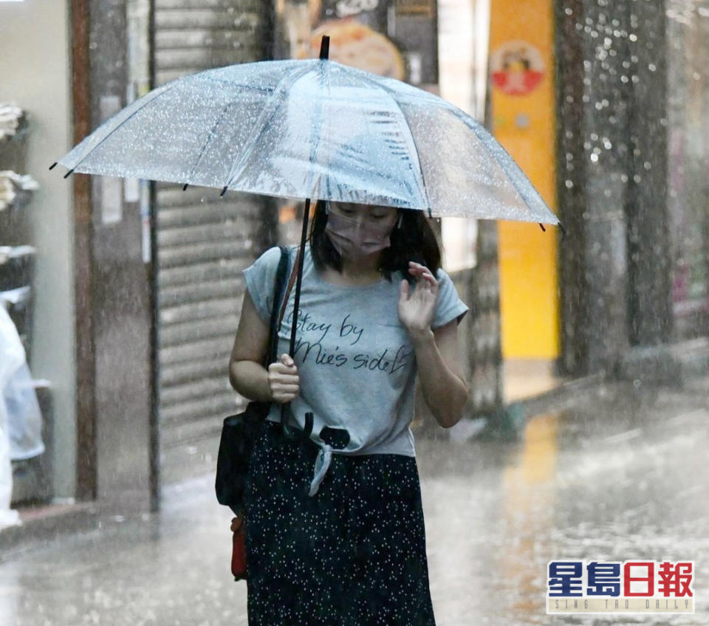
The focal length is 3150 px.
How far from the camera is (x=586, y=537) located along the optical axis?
14516mm

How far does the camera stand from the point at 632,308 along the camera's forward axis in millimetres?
28562

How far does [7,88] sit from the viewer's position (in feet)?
48.0

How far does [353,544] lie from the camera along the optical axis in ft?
23.2

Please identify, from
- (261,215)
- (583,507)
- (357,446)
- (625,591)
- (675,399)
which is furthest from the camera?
(675,399)

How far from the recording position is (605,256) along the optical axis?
2719 centimetres

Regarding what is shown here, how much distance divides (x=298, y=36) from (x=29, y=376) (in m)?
5.11

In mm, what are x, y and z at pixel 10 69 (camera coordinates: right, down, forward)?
(-1595, -1129, 14602)

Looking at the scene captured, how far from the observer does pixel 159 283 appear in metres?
16.6

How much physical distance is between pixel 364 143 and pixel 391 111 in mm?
207

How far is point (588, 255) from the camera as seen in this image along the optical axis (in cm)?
2647

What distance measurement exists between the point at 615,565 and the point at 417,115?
6.19 metres

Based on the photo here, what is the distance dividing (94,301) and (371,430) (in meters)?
8.10

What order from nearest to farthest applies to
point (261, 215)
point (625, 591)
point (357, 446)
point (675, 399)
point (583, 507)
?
point (357, 446)
point (625, 591)
point (583, 507)
point (261, 215)
point (675, 399)

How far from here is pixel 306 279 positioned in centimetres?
716

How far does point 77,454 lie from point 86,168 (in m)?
7.81

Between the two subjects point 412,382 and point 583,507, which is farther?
point 583,507

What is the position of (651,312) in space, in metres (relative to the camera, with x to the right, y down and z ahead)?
(2.74, 0.00, 29.08)

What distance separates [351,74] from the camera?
734cm

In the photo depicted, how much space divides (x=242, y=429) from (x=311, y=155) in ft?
2.24

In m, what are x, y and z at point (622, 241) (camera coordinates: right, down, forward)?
(2.37, -0.63, 27.86)

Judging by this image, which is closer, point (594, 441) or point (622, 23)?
point (594, 441)
